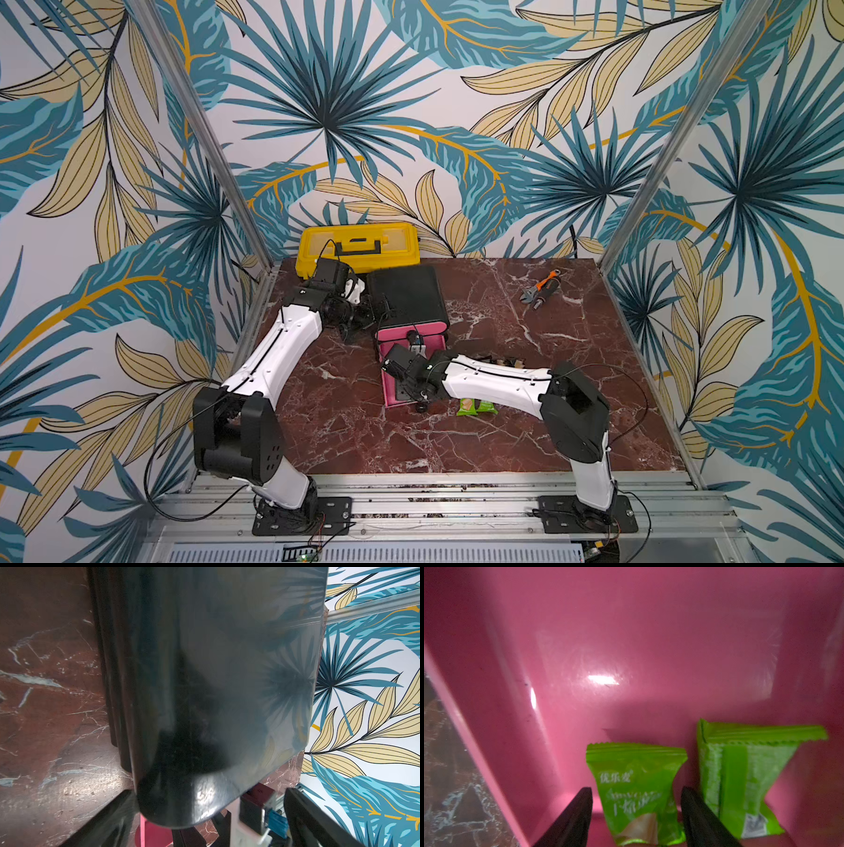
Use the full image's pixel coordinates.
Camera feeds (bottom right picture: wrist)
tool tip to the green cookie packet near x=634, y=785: 2.0 cm.
